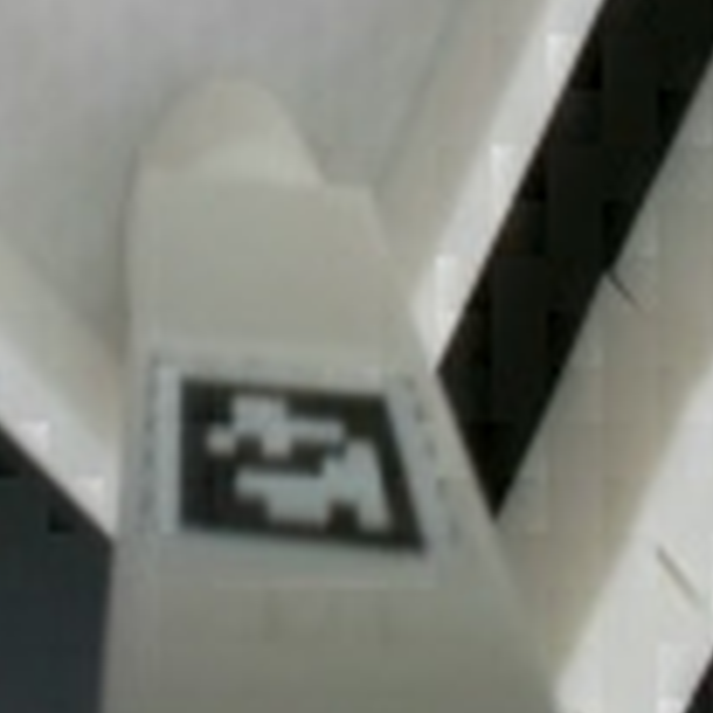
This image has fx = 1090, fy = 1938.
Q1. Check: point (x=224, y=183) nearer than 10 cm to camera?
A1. Nope

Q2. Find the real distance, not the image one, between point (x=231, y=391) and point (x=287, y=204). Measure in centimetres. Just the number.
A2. 3.8

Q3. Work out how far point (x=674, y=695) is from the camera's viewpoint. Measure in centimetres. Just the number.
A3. 18.7

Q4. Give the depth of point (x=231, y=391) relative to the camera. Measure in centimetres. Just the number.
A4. 10.3

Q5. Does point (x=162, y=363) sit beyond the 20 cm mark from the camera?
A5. Nope

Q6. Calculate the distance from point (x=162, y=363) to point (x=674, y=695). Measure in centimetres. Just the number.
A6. 11.2

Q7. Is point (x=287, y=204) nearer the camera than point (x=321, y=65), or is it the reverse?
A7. point (x=287, y=204)

